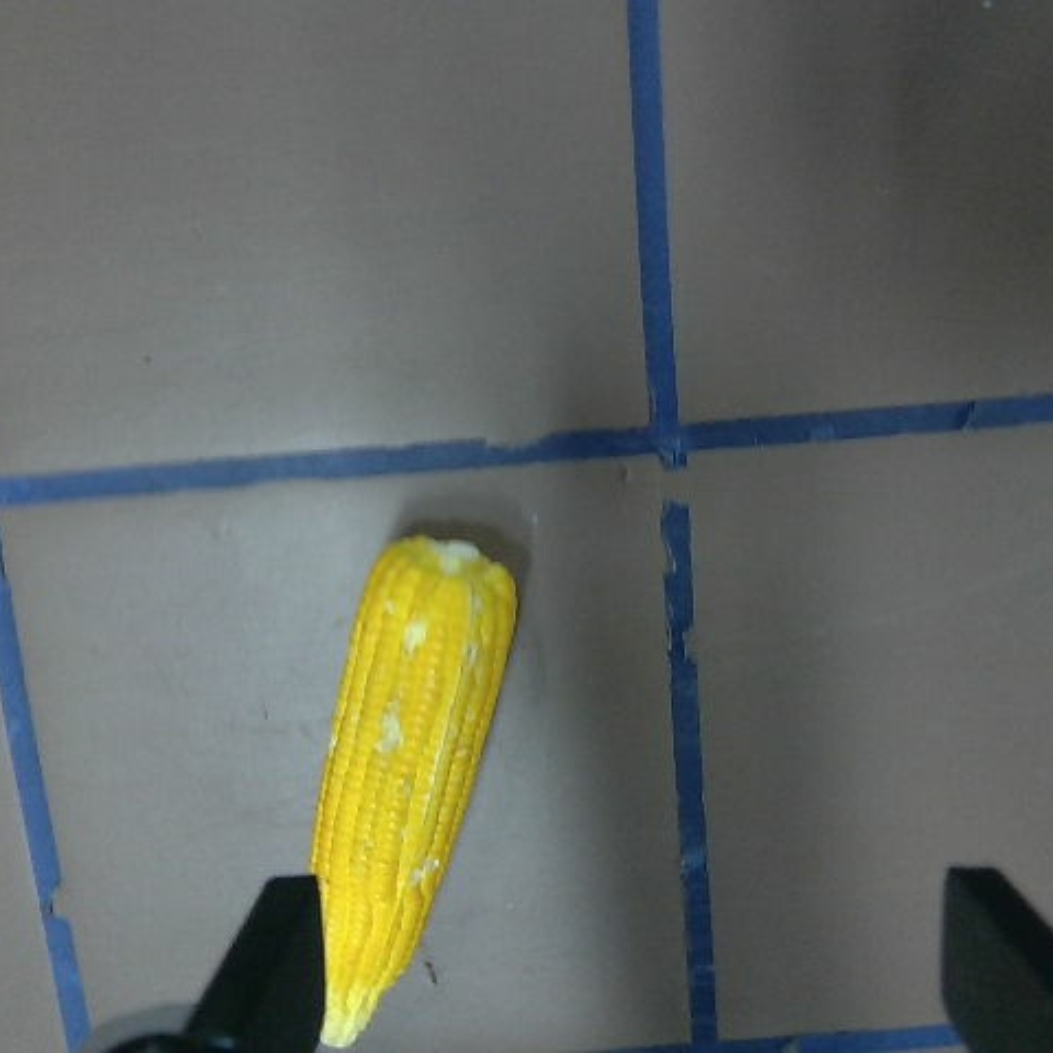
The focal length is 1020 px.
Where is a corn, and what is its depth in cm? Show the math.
Position in the image: (431, 646)
Edges: (323, 777), (465, 809)
Apparent size = √((465 - 323)² + (809 - 777)²) = 146 px
True size ≈ 4.8 cm
Depth = focal length · true size / apparent size = 1020 · 4.8 / 146 = 33.5 cm
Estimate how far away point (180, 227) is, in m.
0.333
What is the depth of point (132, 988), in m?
0.390
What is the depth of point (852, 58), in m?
0.324
